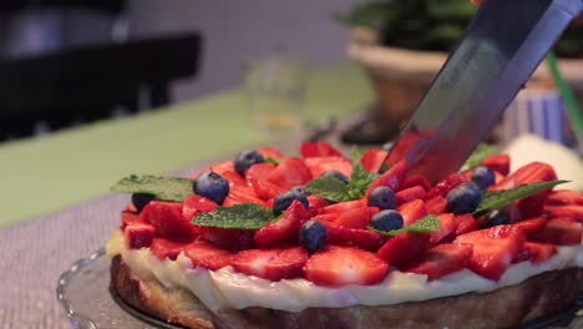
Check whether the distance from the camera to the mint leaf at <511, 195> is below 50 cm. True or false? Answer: False
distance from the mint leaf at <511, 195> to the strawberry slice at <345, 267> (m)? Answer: Approx. 0.094 m
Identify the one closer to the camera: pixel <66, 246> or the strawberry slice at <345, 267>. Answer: The strawberry slice at <345, 267>
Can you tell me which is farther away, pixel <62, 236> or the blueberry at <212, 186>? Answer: Pixel <62, 236>
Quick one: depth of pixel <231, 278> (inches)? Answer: Approx. 24.0 in
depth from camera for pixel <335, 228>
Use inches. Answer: Approx. 24.5 in
